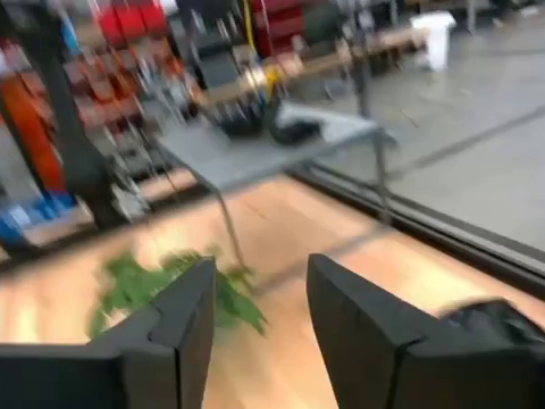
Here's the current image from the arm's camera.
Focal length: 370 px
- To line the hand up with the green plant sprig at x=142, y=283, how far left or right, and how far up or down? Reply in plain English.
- The alignment correction needed for the green plant sprig at x=142, y=283 in the gripper's frame is 80 mm to the left and 117 mm down.
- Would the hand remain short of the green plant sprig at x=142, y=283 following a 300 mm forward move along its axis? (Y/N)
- N
